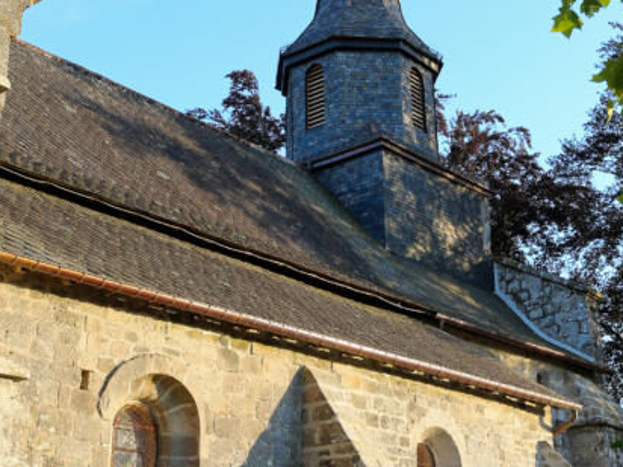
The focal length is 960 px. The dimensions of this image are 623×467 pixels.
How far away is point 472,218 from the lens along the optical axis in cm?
2024

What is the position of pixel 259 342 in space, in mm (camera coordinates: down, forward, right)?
(1157, 10215, -552)

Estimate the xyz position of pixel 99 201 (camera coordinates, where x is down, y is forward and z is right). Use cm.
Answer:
(-36, 1089, -238)

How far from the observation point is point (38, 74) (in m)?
13.7

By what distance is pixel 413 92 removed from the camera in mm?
20417

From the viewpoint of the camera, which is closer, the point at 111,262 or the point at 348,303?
the point at 111,262

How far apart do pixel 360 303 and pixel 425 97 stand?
26.9ft

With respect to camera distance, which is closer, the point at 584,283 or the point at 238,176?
the point at 238,176

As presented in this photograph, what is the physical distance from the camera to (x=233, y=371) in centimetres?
985

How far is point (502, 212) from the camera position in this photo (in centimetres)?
2488

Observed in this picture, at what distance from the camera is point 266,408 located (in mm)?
10079

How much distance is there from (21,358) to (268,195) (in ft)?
25.7

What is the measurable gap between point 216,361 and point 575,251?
1299 cm

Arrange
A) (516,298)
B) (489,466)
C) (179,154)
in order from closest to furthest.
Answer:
(489,466), (179,154), (516,298)

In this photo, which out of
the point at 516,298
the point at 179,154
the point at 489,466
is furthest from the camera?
the point at 516,298

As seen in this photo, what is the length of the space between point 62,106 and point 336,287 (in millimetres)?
4485

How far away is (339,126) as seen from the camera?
19.5 metres

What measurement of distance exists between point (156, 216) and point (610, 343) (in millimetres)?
12426

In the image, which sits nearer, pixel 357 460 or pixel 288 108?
pixel 357 460

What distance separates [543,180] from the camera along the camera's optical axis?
78.1 feet

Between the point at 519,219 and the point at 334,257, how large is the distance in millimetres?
11040

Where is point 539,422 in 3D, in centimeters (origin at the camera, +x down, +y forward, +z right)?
(265, 1327, 319)

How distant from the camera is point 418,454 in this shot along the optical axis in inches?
467
